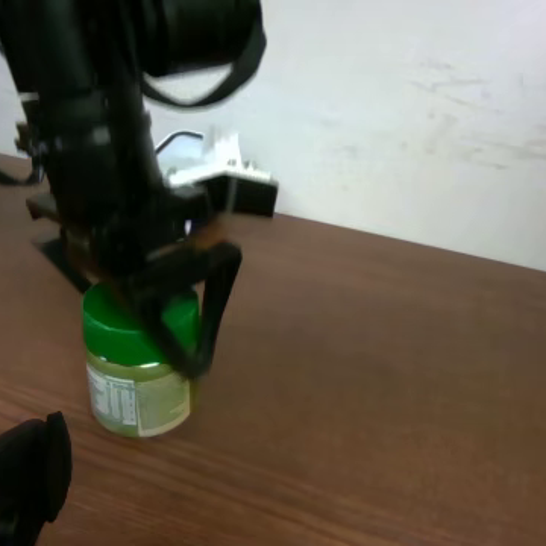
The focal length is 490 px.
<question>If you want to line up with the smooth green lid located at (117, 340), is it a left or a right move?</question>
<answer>The answer is left.</answer>
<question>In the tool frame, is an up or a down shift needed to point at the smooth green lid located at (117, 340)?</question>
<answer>For pointing at the smooth green lid located at (117, 340), the required vertical shift in the gripper's own frame is down.</answer>
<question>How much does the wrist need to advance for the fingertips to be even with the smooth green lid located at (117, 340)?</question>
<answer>The smooth green lid located at (117, 340) is 0.151 metres ahead.</answer>
